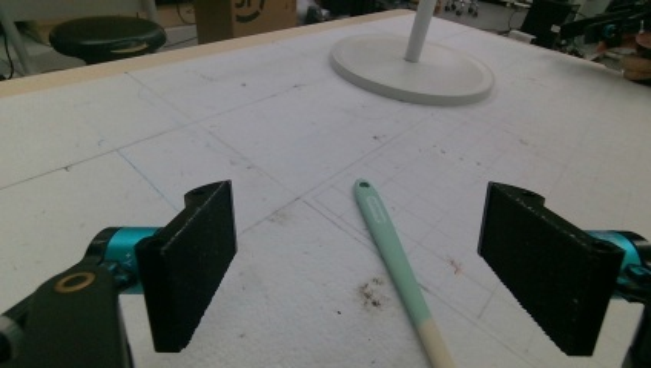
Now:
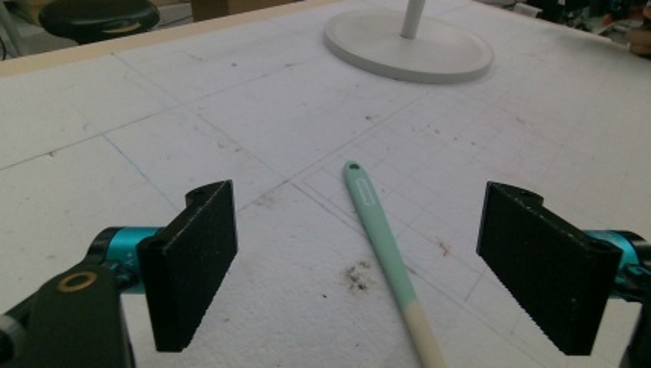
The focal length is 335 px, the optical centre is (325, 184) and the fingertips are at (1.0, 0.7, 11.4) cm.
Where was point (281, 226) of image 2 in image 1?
[294, 242]
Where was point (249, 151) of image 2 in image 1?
[261, 168]
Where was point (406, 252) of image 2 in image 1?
[417, 269]
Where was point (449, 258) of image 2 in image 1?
[460, 276]
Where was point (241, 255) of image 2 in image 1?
[255, 269]
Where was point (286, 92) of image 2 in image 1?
[295, 112]
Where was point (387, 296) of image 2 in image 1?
[401, 313]
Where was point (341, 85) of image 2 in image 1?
[348, 105]
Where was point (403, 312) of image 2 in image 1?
[418, 329]
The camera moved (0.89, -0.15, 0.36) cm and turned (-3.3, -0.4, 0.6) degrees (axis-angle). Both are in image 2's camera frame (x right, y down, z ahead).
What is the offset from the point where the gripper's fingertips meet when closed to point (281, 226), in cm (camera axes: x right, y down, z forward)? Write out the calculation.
In image 1: (294, 242)
Lens distortion: small
With the camera's turn undone = (294, 242) rotated by (3.3, 0.4, -0.6) degrees = (297, 223)
Disparity in x = 297 - 281 = 16 px
Pixels from centre = 297 - 325 = -28 px
Depth = (focal length · move right - pixels from centre · move ahead) / disparity = (335 · 0.89 - (-28) · 0.36) / 16 = (298.15 - (-10.08)) / 16 = 308.23 / 16 = 19.3 cm
Right of the camera = (x - centre x) · depth / focal length = (281 - 325) · 19.3 / 335 = -2.5 cm
Down from the camera = (y - centre y) · depth / focal length = (226 - 184) · 19.3 / 335 = 2.4 cm
Offset = (right, down, depth) - fingertips = (-2.5, 2.4, 19.3) - (1.0, 0.7, 11.4) = (-3.5, 1.7, 7.9) cm
Between the fingers? no
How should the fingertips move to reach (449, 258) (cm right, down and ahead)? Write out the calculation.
In image 1: (460, 276)
Lens distortion: small
With the camera's turn undone = (460, 276) rotated by (3.3, 0.4, -0.6) degrees = (462, 254)
Disparity in x = 462 - 449 = 13 px
Pixels from centre = 462 - 325 = 137 px
Depth = (focal length · move right - pixels from centre · move ahead) / disparity = (335 · 0.89 - 137 · 0.36) / 13 = (298.15 - 49.32) / 13 = 248.83 / 13 = 19.1 cm
Right of the camera = (x - centre x) · depth / focal length = (449 - 325) · 19.1 / 335 = 7.1 cm
Down from the camera = (y - centre y) · depth / focal length = (258 - 184) · 19.1 / 335 = 4.2 cm
Offset = (right, down, depth) - fingertips = (7.1, 4.2, 19.1) - (1.0, 0.7, 11.4) = (6.1, 3.5, 7.7) cm
Between the fingers? no
